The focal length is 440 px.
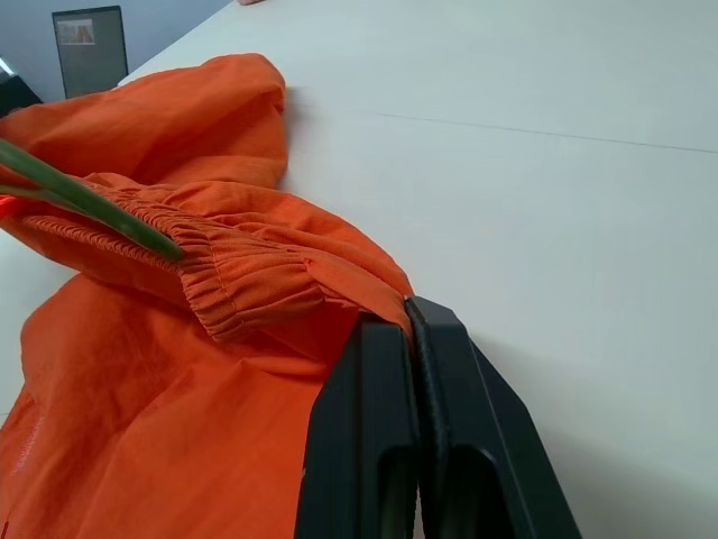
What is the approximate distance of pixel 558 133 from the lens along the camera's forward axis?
0.27 metres

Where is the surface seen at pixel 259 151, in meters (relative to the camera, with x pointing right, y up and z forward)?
(-0.063, 0.079, 0.295)

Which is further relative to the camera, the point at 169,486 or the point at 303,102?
the point at 303,102

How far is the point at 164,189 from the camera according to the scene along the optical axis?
180mm

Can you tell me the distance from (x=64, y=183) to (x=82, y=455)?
106 millimetres

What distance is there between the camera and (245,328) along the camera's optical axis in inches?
3.99

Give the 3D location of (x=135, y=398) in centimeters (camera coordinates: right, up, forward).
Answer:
(-8.4, -5.0, 16.9)

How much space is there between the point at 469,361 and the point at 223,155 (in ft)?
0.82

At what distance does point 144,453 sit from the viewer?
145 mm

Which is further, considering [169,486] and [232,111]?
[232,111]

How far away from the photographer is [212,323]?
0.333 feet

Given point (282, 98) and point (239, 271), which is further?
point (282, 98)

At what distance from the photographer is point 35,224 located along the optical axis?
148 millimetres

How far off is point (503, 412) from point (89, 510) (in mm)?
139

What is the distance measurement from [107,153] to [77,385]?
14.0 centimetres

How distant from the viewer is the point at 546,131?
272 mm

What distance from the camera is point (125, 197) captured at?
0.15 meters
